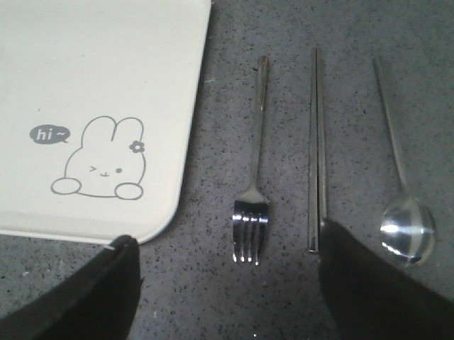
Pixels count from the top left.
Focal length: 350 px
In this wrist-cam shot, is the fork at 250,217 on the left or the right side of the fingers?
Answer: right
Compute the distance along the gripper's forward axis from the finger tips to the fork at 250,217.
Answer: approximately 11.9 centimetres
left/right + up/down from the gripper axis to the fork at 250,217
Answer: right by 1.4 centimetres / down by 5.2 centimetres
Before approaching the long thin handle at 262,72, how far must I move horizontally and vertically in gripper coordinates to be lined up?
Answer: right by 2.9 centimetres / up by 3.6 centimetres
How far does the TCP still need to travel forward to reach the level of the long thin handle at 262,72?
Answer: approximately 22.0 centimetres
